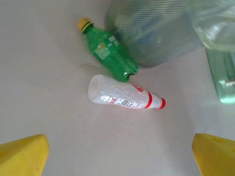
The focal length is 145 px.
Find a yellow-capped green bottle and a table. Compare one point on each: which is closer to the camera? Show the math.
Yellow-capped green bottle: at (108, 49), depth ≈ 29.5 cm
Table: at (55, 121), depth ≈ 26.5 cm
Comparison: 26.5 < 29.5
Closer to the camera: table
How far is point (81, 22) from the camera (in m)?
0.30
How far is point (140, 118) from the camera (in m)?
0.36
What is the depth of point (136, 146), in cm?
33.7
